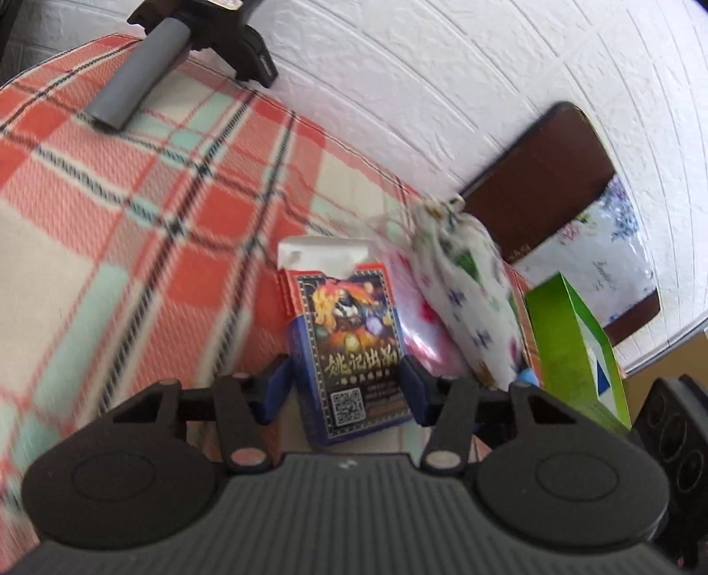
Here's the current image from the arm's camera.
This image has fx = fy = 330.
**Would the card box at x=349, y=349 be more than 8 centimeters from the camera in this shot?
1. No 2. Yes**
2.

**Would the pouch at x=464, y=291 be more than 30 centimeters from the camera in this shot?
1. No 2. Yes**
1.

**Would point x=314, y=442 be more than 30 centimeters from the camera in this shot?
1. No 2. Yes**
1.

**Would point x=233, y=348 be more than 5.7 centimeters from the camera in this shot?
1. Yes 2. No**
1.

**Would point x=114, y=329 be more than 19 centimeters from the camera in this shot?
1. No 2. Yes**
1.

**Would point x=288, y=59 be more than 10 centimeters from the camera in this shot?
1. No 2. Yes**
2.

